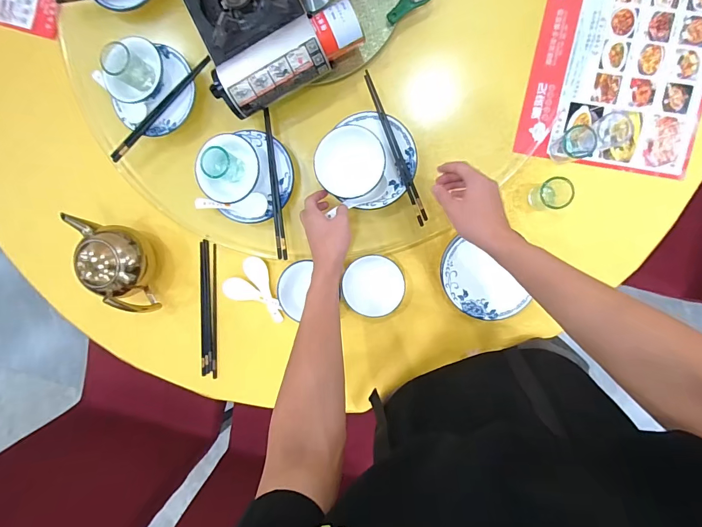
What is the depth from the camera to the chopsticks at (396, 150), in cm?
62.3
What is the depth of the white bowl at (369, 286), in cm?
67.2
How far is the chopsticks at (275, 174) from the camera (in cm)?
66.0
